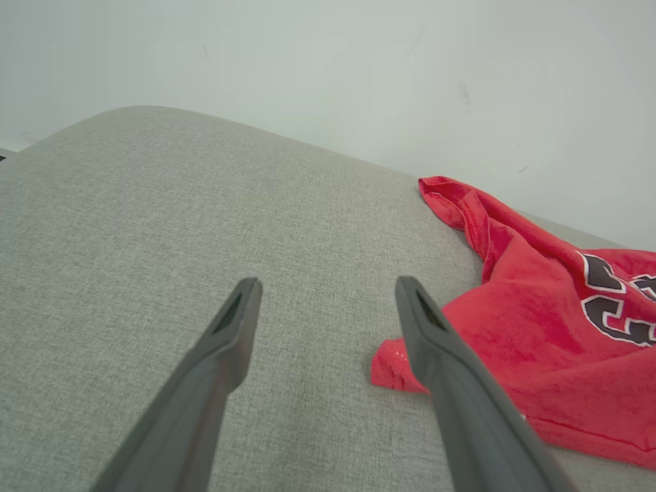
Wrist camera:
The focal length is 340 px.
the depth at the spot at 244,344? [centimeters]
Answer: 8.2 centimeters.
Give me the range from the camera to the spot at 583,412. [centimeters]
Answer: 16.6 centimeters.
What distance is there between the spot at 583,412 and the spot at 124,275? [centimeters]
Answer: 24.4 centimeters.
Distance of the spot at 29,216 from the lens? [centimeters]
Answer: 19.6 centimeters.
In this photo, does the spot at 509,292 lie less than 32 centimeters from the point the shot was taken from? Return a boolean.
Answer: True
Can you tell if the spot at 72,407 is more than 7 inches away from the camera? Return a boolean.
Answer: False
